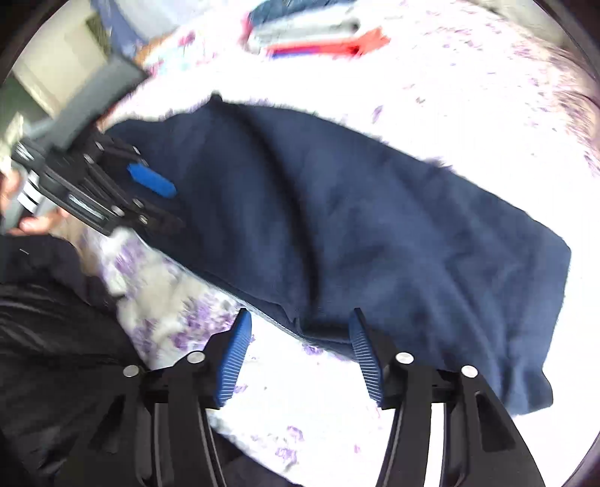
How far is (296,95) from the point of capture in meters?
0.274

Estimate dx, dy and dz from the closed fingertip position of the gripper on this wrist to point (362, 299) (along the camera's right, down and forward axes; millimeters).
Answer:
(42, -6, 23)

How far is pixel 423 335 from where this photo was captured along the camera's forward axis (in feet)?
0.463

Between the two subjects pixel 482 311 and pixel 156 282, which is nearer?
pixel 482 311

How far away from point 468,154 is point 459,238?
4.56 inches

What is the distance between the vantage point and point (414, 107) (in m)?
0.222

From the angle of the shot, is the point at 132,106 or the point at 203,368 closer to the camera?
the point at 203,368

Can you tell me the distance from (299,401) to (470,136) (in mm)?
327

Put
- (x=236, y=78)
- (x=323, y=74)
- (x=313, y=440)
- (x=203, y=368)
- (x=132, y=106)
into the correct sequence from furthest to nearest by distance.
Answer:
(x=132, y=106)
(x=236, y=78)
(x=323, y=74)
(x=313, y=440)
(x=203, y=368)

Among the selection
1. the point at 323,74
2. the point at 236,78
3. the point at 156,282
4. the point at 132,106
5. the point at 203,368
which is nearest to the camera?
the point at 203,368

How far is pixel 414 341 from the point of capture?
0.142 meters

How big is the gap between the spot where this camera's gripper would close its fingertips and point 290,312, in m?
0.030

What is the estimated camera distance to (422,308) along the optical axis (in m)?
0.145

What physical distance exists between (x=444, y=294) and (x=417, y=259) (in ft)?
0.110

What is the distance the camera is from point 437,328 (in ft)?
0.457

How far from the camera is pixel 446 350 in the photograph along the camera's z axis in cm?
13.3

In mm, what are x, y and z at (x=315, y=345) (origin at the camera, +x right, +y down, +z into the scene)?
(11, 66, 159)

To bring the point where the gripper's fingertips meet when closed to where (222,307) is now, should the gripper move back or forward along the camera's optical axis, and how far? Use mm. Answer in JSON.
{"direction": "forward", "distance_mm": 34}

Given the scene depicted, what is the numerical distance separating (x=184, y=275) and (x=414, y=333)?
18.6cm

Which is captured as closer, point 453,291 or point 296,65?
point 453,291

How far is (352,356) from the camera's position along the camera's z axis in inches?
5.90

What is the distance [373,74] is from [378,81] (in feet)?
0.078

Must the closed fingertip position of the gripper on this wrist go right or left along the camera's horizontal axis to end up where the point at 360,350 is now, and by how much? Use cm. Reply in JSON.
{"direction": "right", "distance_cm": 2.6}

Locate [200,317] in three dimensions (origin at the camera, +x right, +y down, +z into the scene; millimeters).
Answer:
(-77, 49, 162)

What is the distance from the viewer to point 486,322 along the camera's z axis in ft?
0.425

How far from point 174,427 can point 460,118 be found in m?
0.363

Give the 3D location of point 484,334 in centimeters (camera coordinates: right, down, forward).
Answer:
(14.2, 6.1, 12.7)
